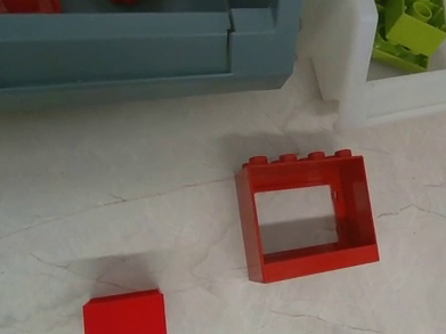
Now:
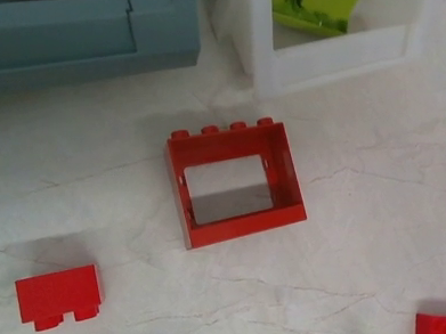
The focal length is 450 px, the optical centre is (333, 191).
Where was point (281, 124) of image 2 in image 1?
[360, 158]
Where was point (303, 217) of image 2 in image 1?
[376, 258]
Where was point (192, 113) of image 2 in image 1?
[265, 136]
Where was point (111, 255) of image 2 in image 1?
[172, 280]
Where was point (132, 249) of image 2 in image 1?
[195, 274]
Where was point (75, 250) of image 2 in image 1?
[138, 271]
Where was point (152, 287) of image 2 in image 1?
[211, 317]
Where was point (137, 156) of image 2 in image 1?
[207, 177]
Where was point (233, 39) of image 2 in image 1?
[313, 62]
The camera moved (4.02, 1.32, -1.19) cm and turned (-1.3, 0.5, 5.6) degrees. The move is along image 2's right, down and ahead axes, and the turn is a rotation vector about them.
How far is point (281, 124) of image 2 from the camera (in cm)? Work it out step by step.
In image 1: (360, 158)
Lens distortion: small
Corrected for the turn = (360, 158) rotated by (1.3, -0.5, -5.6) degrees = (352, 145)
Shift in x = 352 - 281 = 71 px
Pixels from centre = 352 - 333 = 19 px
Depth = (focal length · move right - pixels from centre · move ahead) / shift = (450 · 4.02 - 19 · (-1.19)) / 71 = (1809 - (-22.61)) / 71 = 1831.61 / 71 = 25.8 cm
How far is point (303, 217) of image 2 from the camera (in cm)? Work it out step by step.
In image 1: (376, 258)
Lens distortion: small
Corrected for the turn = (376, 258) rotated by (1.3, -0.5, -5.6) degrees = (378, 243)
Shift in x = 378 - 303 = 75 px
Pixels from centre = 378 - 333 = 45 px
Depth = (focal length · move right - pixels from centre · move ahead) / shift = (450 · 4.02 - 45 · (-1.19)) / 75 = (1809 - (-53.55)) / 75 = 1862.55 / 75 = 24.8 cm
